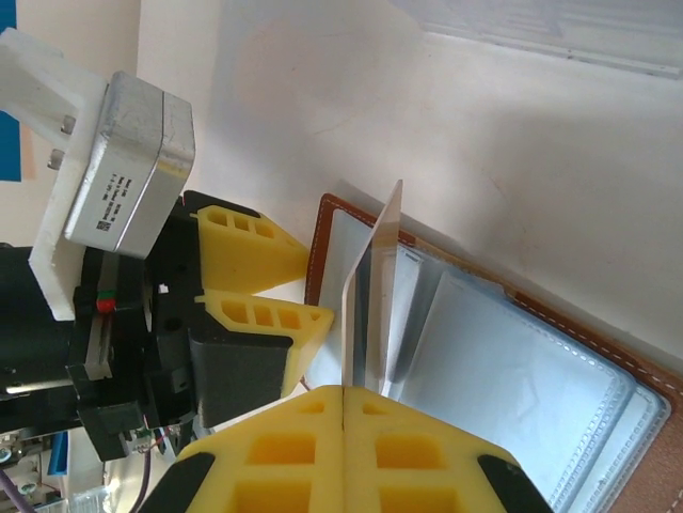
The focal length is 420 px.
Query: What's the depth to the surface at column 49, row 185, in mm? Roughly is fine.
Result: Looks like 600 mm.
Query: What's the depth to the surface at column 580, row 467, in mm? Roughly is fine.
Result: Looks like 112 mm.
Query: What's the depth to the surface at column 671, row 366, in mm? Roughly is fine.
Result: Looks like 99 mm.
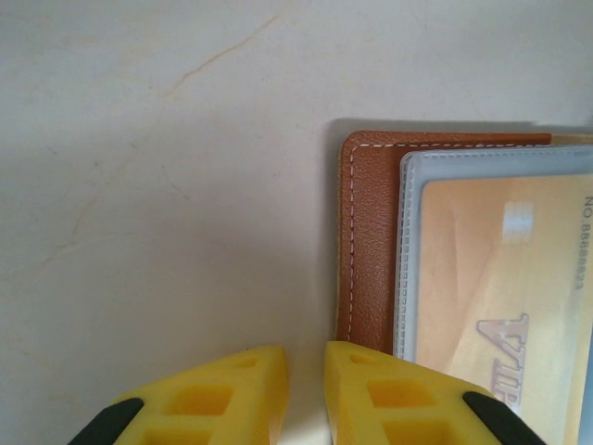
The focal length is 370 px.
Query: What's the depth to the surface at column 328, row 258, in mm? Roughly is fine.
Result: Looks like 85 mm.
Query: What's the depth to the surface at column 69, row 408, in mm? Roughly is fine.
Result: Looks like 77 mm.
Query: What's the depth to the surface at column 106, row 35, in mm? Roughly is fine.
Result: Looks like 67 mm.
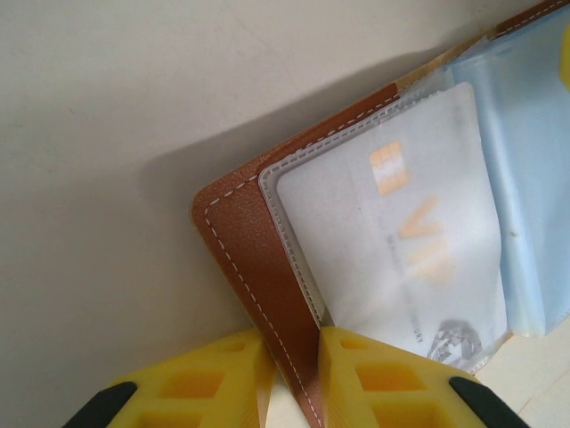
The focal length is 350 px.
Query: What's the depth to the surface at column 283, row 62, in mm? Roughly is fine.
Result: Looks like 81 mm.
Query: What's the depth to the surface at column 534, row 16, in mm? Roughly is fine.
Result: Looks like 105 mm.
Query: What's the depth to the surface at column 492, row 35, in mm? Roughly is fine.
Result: Looks like 100 mm.
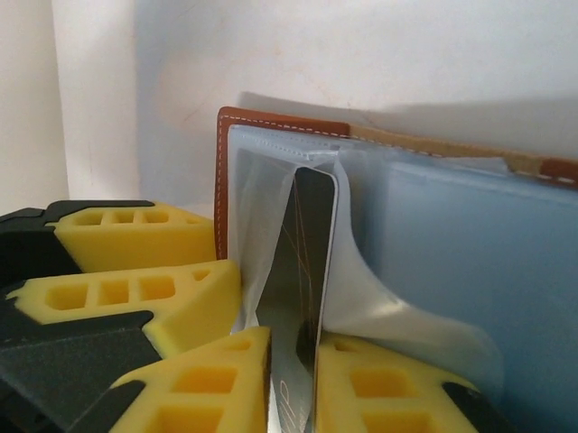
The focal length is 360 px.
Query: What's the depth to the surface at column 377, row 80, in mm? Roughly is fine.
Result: Looks like 83 mm.
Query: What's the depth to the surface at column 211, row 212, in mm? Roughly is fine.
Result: Looks like 159 mm.
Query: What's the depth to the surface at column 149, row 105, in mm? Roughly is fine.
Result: Looks like 211 mm.
